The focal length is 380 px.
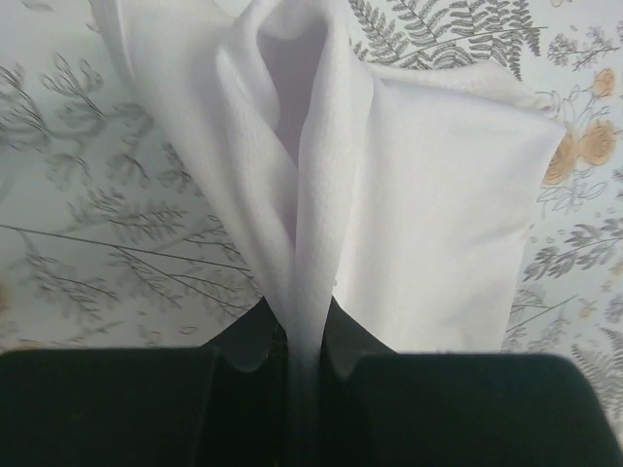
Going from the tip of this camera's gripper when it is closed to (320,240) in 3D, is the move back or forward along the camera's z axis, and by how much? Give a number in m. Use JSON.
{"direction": "back", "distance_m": 0.046}

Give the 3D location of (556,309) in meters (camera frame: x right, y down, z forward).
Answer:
(0.183, 0.053, 0.274)

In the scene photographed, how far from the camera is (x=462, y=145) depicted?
0.673 feet

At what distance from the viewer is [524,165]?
0.723 feet

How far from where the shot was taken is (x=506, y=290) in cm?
23.3

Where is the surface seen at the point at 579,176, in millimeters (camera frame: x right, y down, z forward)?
(186, -41, 255)

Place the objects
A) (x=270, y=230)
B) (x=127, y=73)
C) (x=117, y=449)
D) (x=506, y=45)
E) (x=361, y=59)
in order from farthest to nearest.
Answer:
1. (x=506, y=45)
2. (x=361, y=59)
3. (x=127, y=73)
4. (x=270, y=230)
5. (x=117, y=449)

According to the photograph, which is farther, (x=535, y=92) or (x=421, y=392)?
(x=535, y=92)

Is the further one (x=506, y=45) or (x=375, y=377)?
(x=506, y=45)

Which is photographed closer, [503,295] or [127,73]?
[127,73]

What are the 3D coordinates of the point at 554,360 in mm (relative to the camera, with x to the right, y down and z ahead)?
(22, 11, 33)

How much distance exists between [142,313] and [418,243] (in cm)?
14.5

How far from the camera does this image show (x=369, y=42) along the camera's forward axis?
7.53 inches

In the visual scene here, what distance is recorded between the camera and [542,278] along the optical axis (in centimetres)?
26.3

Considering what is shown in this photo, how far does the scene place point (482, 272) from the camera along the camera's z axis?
0.224m

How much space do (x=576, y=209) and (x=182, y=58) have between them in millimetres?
266

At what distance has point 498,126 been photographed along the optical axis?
0.688ft

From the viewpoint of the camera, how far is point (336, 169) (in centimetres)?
11.0

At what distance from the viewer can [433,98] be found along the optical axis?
0.641 ft

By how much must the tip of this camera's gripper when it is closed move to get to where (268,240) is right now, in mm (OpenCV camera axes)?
(-9, -17, -39)

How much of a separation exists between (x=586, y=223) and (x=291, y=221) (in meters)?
0.254

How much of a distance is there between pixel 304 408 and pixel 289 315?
0.075ft

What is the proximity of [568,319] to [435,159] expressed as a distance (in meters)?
0.181

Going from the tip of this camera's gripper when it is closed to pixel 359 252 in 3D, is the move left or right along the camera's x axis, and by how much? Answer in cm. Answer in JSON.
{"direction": "right", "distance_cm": 2.9}

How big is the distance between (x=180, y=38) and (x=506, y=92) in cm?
18.1

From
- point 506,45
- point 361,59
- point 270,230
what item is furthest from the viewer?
point 506,45

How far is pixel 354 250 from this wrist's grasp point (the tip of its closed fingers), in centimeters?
5.1
